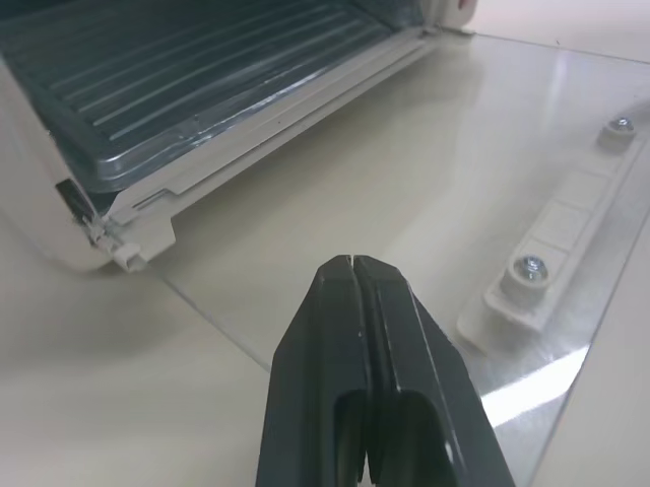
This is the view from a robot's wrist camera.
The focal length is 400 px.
1. What is the depth value of pixel x=125, y=193?
150 millimetres
2. How far off is pixel x=199, y=88 from pixel x=405, y=225?
131 millimetres
3. Need to know how much deeper pixel x=199, y=88 is than pixel x=432, y=322.
144 millimetres
4. Camera distance of pixel x=640, y=245?
173 millimetres
5. Pixel x=88, y=68 — depth?
215 millimetres
